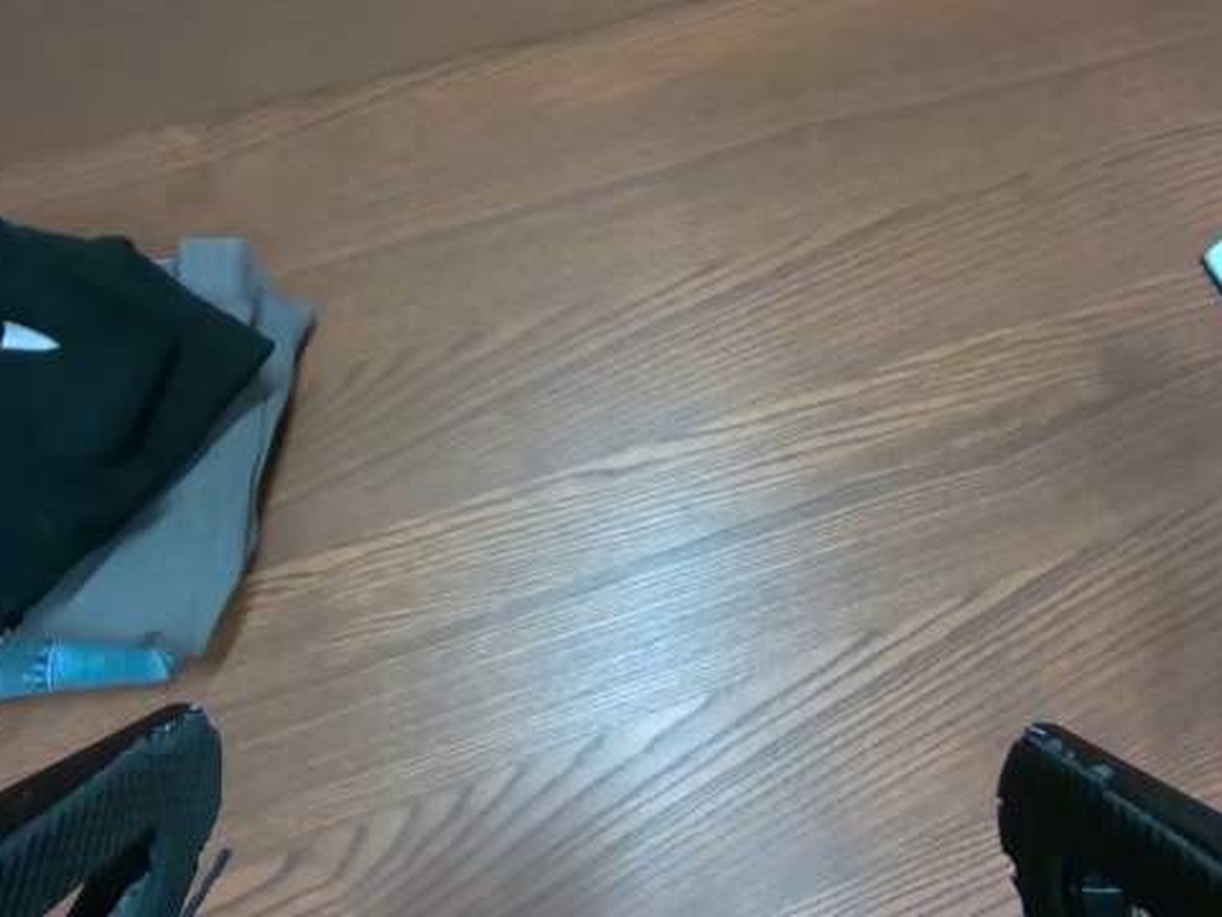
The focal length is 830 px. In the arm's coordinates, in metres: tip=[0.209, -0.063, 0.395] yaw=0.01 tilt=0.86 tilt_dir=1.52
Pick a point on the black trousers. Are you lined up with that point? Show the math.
Black trousers: at (3, 434)
Where the gripper would land, going straight down: (567, 796)
Gap right in the picture ≈ -0.282 m
Gap up in the picture ≈ 0.161 m
Picture right, in the arm's axes = (cos(yaw), sin(yaw)) = (cos(0.01), sin(0.01)) = (1.000, 0.010)
Picture up, in the arm's axes = (-sin(yaw), cos(yaw)) = (-0.010, 1.000)
Move = gap right · picture right + gap up · picture up = -0.282 · (1.000, 0.010) + 0.161 · (-0.010, 1.000) = (-0.284, 0.158) m
New position = tip + move = (0.209, -0.063) + (-0.284, 0.158) = (-0.075, 0.095) m
Distance to move = √((-0.284)² + 0.158²) = 0.325 m
Lined up (within 0.02 m)? 0.325 ≥ 0.02, so no
